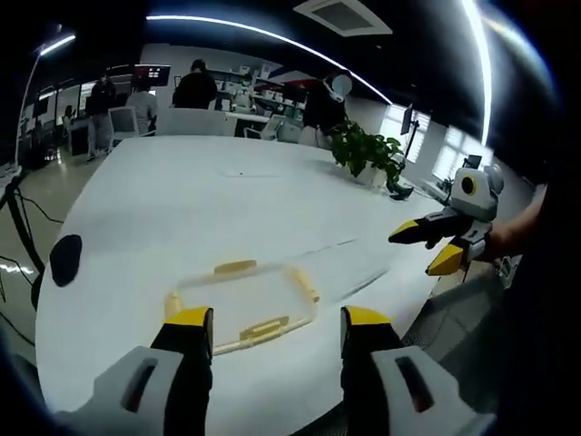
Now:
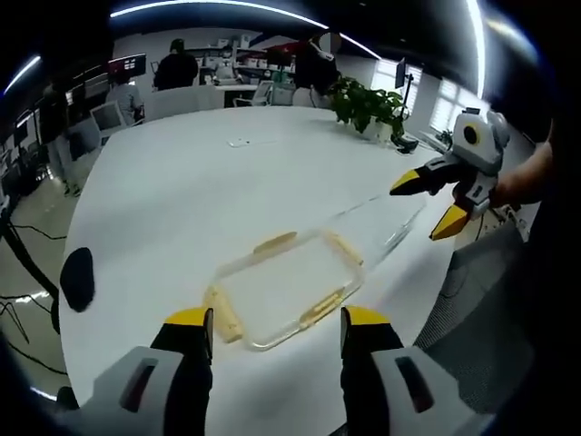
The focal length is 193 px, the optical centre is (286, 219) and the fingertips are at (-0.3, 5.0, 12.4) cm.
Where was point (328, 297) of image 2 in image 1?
[269, 322]
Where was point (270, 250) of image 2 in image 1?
[230, 273]
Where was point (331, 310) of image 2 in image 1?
[275, 336]
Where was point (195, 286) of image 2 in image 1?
[158, 290]
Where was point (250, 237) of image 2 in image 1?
[217, 259]
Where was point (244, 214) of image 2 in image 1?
[217, 239]
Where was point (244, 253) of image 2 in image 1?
[206, 271]
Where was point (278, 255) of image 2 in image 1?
[236, 280]
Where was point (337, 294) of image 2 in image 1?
[279, 322]
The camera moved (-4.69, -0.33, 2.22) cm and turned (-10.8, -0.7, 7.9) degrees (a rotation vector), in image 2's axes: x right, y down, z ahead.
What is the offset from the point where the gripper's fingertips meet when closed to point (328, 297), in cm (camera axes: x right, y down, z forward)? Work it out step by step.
Same point in image 1: (269, 322)
Lens distortion: too large to triangulate
Depth ≈ 18.0 cm
Right of the camera ≈ 4.2 cm
Down from the camera ≈ 7.9 cm
Offset = (right, down, depth) − fingertips = (4.2, 7.9, 18.0) − (-0.3, 5.0, 12.4) = (4.5, 2.9, 5.6) cm
Between the fingers? no
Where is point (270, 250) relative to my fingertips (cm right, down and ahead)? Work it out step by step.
Same point in image 1: (230, 273)
Lens distortion: too large to triangulate
Depth ≈ 24.7 cm
Right of the camera = (x − centre x) × depth / focal length = (270 − 286) × 24.7 / 193 = -2.0 cm
Down from the camera = (y − centre y) × depth / focal length = (250 − 219) × 24.7 / 193 = 4.0 cm
Offset = (right, down, depth) − fingertips = (-2.0, 4.0, 24.7) − (-0.3, 5.0, 12.4) = (-1.7, -1.0, 12.3) cm
Between the fingers? no
